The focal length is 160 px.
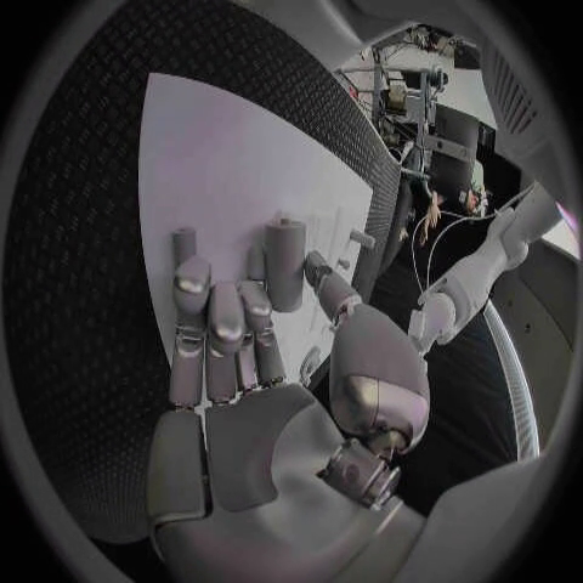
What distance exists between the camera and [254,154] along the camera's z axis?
103mm

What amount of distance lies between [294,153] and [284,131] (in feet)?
0.06

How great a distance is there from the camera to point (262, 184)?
117 mm

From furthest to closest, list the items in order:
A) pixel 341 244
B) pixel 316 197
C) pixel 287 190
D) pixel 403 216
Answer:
1. pixel 403 216
2. pixel 341 244
3. pixel 316 197
4. pixel 287 190

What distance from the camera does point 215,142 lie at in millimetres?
81

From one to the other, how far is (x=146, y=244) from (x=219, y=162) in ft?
0.20

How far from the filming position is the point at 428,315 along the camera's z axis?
10.28 inches

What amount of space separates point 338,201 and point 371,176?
156mm

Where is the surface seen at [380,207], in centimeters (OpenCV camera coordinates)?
(26.2, -18.7, 38.8)

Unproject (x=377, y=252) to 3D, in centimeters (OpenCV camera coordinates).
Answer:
(31.4, -10.7, 50.8)

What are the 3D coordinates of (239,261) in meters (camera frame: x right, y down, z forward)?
(-0.038, -0.019, 0.128)

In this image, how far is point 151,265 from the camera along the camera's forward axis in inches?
3.07

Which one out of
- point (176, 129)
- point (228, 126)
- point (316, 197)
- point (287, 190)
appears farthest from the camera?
point (316, 197)

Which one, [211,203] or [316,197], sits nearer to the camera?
[211,203]

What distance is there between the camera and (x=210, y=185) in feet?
0.29

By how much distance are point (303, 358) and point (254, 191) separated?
0.864 ft

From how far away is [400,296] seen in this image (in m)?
1.61

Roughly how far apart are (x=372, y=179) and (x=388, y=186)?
0.17 metres

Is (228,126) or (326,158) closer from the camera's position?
(228,126)

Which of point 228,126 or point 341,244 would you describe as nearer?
point 228,126

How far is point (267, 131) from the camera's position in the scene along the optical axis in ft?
0.34

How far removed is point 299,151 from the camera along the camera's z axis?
130mm

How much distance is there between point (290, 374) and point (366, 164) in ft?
1.15
